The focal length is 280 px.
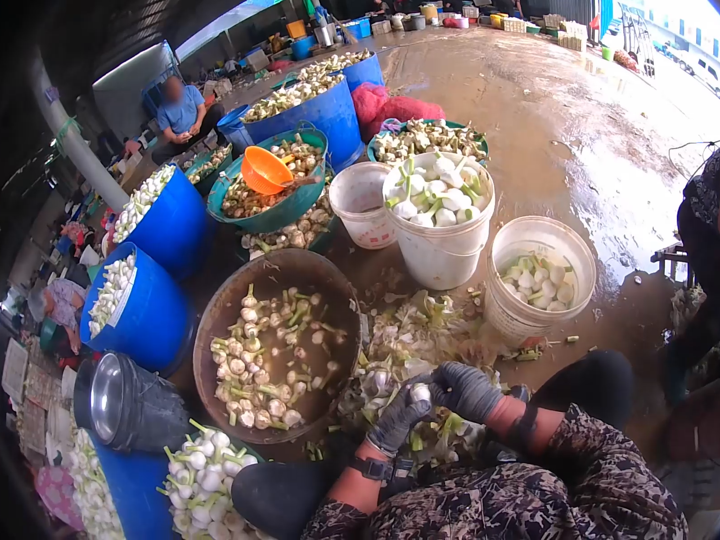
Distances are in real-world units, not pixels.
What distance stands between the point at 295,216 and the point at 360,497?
2.803ft

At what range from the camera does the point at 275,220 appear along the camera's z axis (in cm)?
90.1

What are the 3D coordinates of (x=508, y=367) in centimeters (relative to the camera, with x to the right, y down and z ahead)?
(44.4, 29.7, 71.5)

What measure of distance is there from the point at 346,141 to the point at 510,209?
846mm

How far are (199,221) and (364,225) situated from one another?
2.885ft

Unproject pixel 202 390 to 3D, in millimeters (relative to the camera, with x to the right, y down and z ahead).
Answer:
(-546, 401, 768)

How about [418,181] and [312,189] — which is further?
[312,189]

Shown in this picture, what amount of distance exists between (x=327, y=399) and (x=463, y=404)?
1.701 ft

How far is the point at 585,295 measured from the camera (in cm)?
51.3

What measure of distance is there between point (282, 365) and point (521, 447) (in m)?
0.759

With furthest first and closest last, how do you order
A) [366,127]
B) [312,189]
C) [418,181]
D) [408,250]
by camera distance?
[366,127] > [312,189] > [408,250] > [418,181]

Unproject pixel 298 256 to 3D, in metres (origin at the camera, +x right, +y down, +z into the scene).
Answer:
(-0.218, -0.048, 0.964)

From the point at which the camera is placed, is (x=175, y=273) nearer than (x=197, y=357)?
No

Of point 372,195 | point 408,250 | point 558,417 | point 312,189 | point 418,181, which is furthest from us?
point 372,195

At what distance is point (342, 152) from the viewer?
50.64 inches

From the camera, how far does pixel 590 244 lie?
792mm

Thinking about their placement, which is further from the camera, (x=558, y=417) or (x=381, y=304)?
(x=381, y=304)

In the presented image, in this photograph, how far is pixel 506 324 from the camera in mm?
646

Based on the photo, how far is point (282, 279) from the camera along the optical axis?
3.322 ft

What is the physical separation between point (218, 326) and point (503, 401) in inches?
38.32

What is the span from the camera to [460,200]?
637mm

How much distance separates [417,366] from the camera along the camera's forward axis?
0.669m

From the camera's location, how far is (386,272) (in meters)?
1.000
